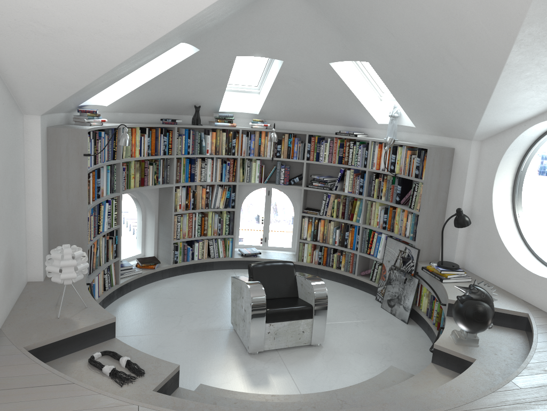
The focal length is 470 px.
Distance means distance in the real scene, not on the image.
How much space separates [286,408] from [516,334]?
2344 mm

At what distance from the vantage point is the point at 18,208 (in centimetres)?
386

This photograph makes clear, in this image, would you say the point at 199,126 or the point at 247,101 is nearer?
the point at 199,126

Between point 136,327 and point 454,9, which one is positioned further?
point 136,327

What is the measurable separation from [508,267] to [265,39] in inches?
139

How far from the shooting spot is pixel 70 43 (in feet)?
9.54

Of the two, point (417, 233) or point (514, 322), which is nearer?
point (514, 322)

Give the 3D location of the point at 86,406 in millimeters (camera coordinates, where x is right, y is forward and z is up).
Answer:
(-1032, 2618, -1188)

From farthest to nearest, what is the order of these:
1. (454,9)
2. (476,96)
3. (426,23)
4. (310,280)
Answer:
(310,280)
(476,96)
(426,23)
(454,9)

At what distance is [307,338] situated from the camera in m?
4.79

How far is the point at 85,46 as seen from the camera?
2953 millimetres

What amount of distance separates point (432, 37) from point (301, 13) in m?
1.62

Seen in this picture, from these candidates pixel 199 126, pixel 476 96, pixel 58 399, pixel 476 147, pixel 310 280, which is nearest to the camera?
pixel 58 399

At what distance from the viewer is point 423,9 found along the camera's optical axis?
3.48m

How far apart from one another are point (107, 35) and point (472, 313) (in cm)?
343

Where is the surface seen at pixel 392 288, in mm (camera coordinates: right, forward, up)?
(1465, 5811, -1187)

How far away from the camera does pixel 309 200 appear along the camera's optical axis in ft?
23.1

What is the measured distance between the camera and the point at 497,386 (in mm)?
3115

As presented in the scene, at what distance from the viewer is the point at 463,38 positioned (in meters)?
3.48

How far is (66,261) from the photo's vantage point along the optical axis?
354cm

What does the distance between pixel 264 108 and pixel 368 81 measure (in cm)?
149

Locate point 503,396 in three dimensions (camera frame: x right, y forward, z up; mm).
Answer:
(1460, 2999, -1300)

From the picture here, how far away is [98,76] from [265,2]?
2088 mm
